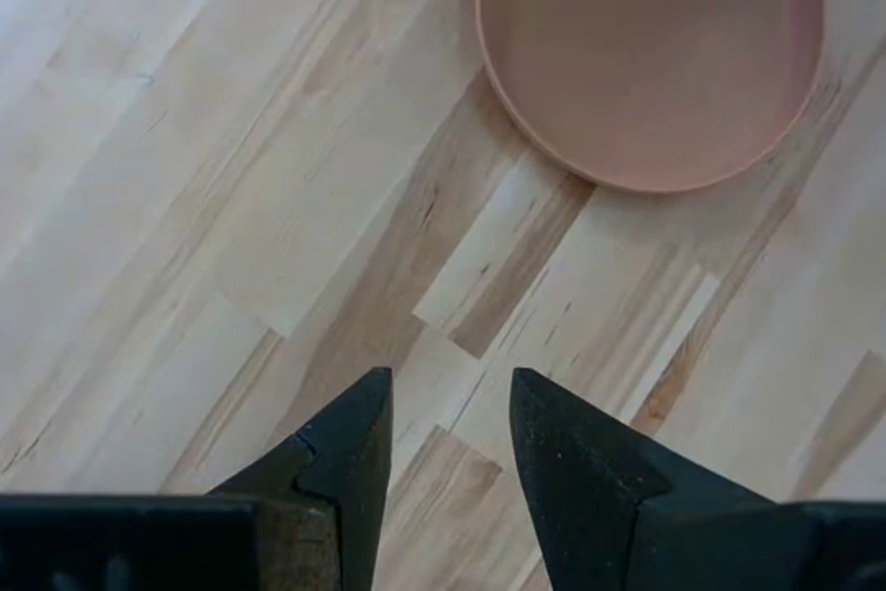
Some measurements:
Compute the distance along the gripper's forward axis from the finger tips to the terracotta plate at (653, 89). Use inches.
8.6 inches along the approach axis.
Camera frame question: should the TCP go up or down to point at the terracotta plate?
Up.
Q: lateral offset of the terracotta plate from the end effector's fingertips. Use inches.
Maybe 4.9 inches right.
